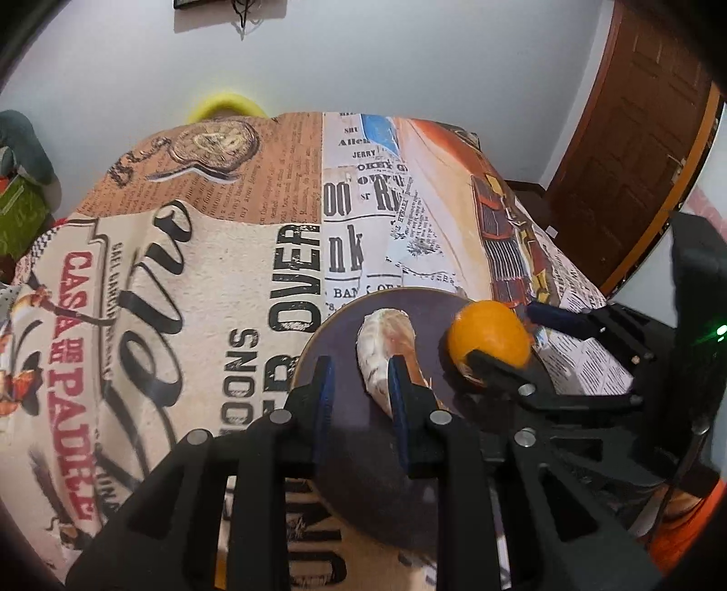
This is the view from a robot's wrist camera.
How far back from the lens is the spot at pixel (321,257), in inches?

9.8 in

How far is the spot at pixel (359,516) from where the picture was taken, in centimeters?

10.8 cm

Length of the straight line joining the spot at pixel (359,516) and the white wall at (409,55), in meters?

1.346 m

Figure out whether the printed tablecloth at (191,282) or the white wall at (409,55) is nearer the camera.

the printed tablecloth

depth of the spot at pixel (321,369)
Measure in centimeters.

10.3 cm

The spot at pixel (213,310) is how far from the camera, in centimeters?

19.2 cm

